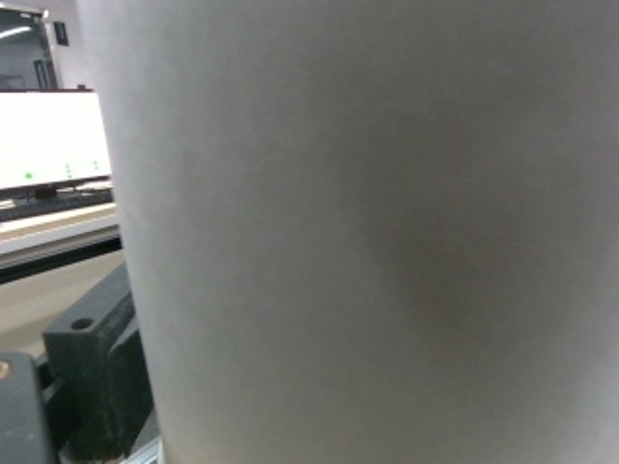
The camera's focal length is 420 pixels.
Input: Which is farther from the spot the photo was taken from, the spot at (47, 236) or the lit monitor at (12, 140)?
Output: The lit monitor at (12, 140)
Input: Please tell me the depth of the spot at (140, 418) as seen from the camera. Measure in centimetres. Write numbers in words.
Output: Eight centimetres
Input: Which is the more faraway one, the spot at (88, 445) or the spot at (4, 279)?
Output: The spot at (4, 279)
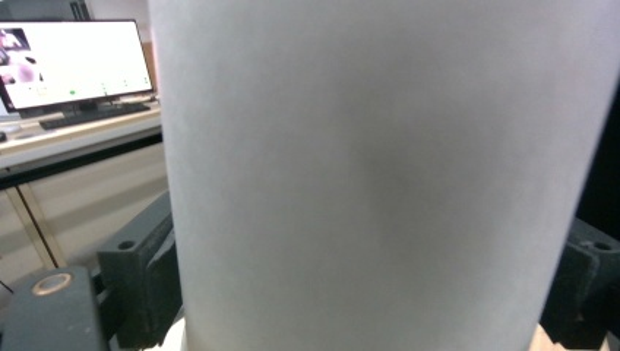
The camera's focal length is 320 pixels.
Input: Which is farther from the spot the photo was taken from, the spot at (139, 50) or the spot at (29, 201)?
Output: The spot at (139, 50)
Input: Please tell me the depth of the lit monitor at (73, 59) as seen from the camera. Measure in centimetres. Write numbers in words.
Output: One hundred forty-three centimetres
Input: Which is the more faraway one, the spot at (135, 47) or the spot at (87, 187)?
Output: The spot at (135, 47)
